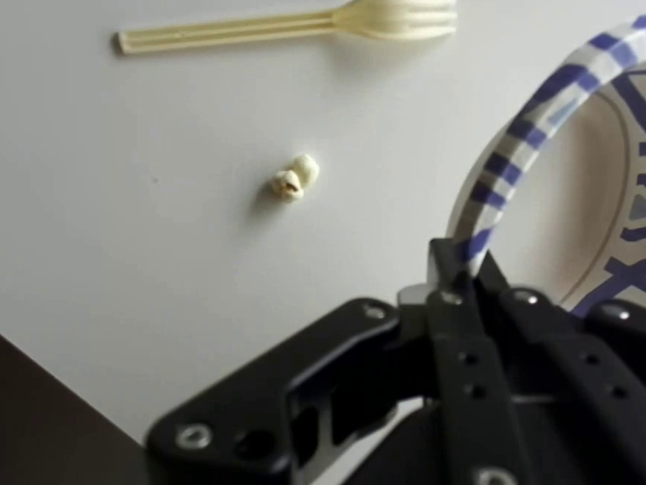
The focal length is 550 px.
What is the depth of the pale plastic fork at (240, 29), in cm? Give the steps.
Actual size ≈ 14.7 cm
Opposite edges: (119, 43), (454, 6)
Size in the image = sqrt((454 - 119)^2 + (43 - 6)^2) = 337 px
Distance = focal length * actual size / size in the image = 550 * 14.7 / 337 = 24.0 cm
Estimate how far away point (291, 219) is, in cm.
25.5
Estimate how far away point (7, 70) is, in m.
0.199
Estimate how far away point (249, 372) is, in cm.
10.1
